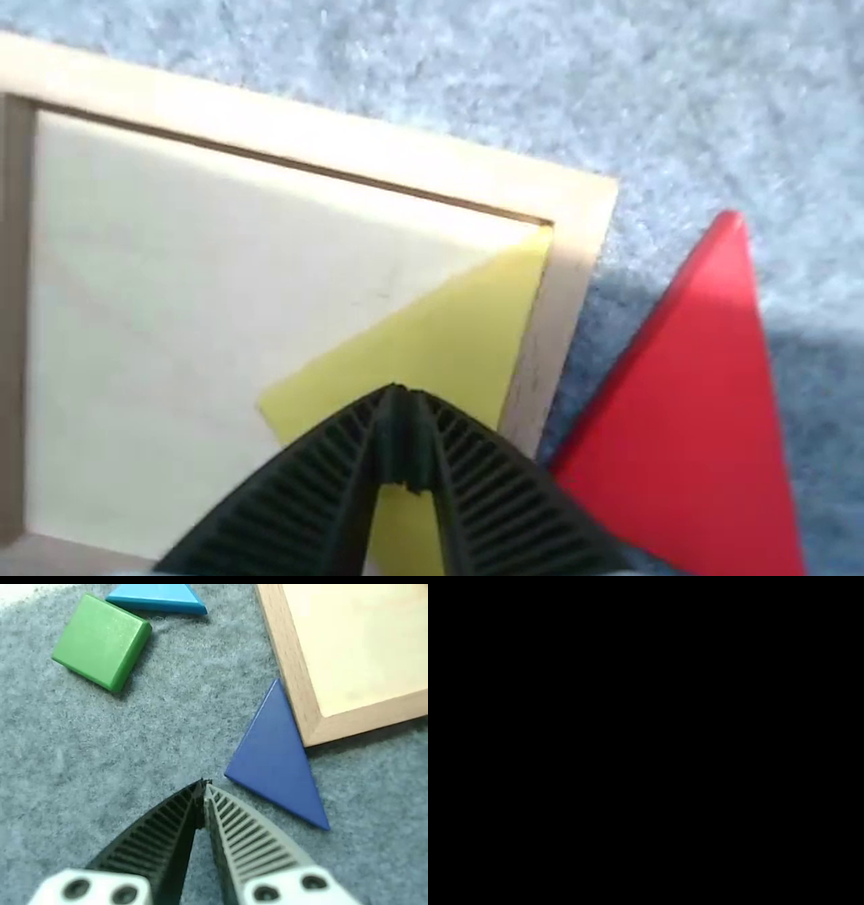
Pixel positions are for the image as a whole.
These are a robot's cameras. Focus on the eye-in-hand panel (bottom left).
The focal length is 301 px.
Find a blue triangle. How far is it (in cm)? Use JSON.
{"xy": [277, 760], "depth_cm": 12.3}
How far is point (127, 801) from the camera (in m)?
0.140
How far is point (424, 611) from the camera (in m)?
0.124
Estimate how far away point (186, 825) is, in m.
0.103
